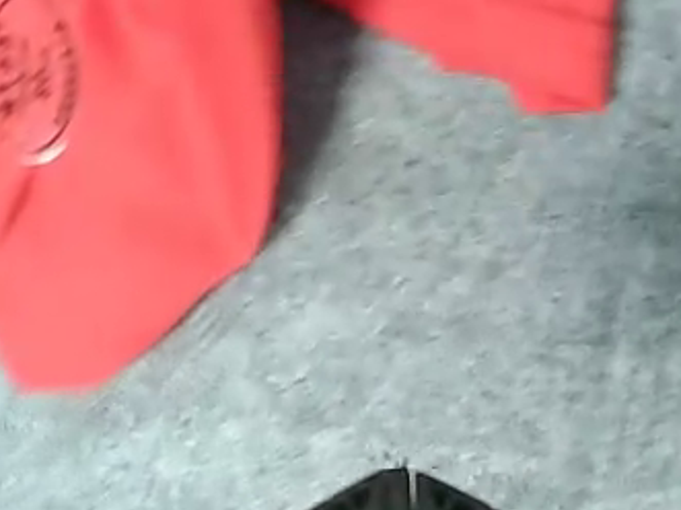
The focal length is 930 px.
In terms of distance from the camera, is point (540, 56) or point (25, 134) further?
point (25, 134)

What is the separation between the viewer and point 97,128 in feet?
0.697

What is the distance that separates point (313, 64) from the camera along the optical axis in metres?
0.216

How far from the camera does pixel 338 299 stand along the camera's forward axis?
21.7 centimetres

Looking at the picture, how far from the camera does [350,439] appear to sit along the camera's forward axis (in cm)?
21.7

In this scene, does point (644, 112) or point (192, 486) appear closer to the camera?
point (644, 112)

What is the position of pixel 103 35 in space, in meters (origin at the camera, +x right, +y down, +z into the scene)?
(-0.049, -0.046, 0.211)

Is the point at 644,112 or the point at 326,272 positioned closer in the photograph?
the point at 644,112

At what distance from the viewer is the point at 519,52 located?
0.191 m

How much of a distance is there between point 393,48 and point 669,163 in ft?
0.216

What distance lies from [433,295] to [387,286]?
1.1 cm

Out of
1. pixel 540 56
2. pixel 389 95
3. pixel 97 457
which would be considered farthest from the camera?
pixel 97 457

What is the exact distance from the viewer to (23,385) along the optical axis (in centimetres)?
22.6

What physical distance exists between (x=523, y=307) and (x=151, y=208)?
8.5 centimetres

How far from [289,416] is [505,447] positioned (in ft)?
0.170

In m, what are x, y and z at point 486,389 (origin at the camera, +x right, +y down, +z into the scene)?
(0.033, 0.031, 0.208)

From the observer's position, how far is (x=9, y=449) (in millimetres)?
240

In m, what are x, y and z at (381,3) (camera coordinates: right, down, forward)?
(0.009, -0.052, 0.199)

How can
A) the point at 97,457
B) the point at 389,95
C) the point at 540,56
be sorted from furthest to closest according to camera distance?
1. the point at 97,457
2. the point at 389,95
3. the point at 540,56

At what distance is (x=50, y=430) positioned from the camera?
0.237 metres

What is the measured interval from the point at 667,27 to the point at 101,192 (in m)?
0.127

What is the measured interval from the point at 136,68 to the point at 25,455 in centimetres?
10.0

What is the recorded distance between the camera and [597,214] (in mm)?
201
